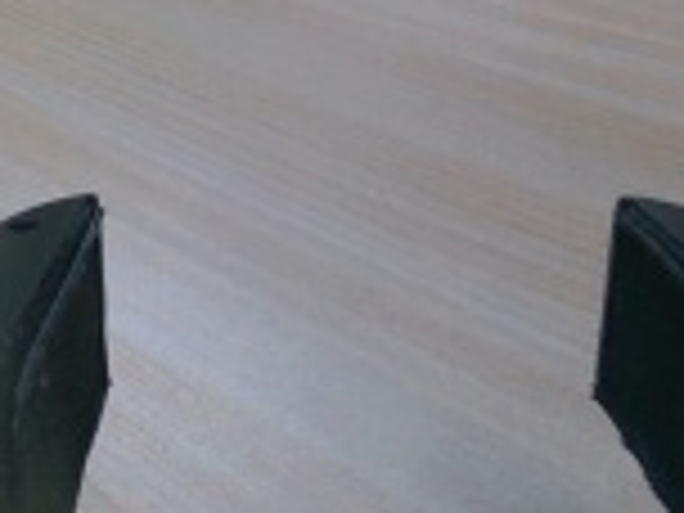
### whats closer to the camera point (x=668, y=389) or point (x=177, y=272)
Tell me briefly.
point (x=668, y=389)

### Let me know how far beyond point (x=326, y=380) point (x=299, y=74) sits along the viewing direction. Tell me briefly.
Around 37 millimetres deeper.

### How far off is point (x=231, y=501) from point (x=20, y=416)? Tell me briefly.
About 77 millimetres apart.

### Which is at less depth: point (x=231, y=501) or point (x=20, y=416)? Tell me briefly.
That would be point (x=20, y=416).

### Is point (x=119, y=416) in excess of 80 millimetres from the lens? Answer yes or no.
Yes.

